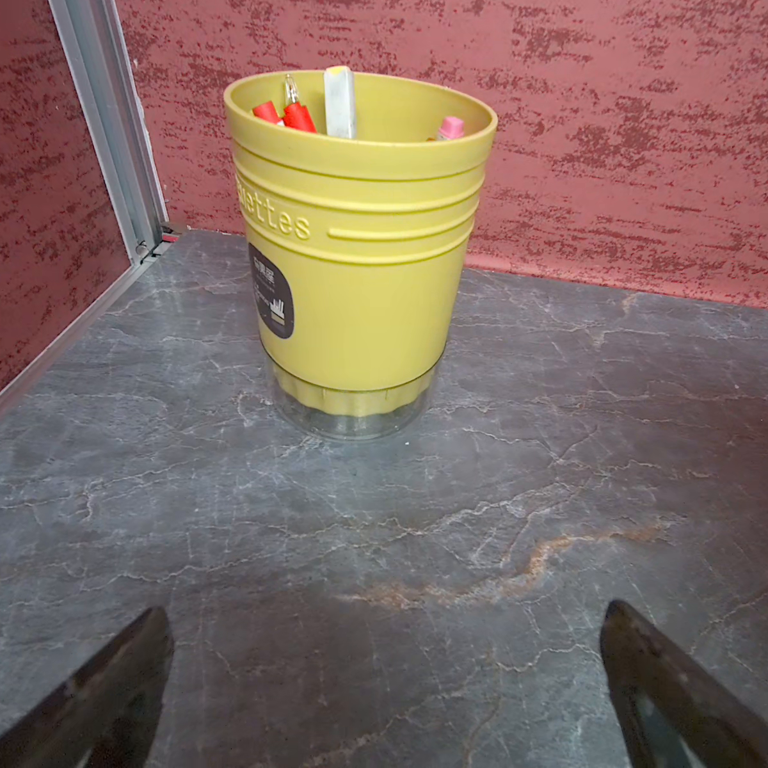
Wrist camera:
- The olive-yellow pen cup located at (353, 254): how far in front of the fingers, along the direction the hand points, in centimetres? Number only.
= 11
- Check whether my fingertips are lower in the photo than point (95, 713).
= no
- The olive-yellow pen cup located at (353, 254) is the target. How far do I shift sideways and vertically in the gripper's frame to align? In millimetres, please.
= left 10, up 53
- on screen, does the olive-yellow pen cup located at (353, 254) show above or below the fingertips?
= above
